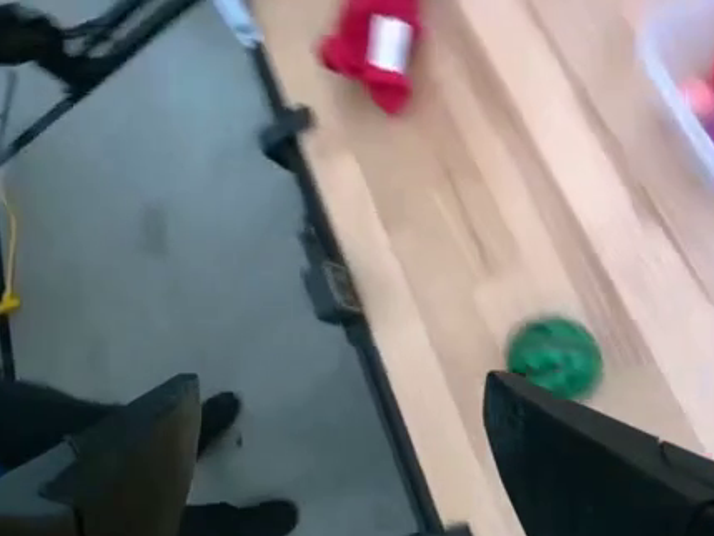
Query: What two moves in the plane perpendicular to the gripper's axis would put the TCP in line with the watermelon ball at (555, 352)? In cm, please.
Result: Right by 16.2 cm, down by 9.7 cm.
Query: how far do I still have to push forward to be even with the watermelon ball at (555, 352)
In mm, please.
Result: Roughly 219 mm.
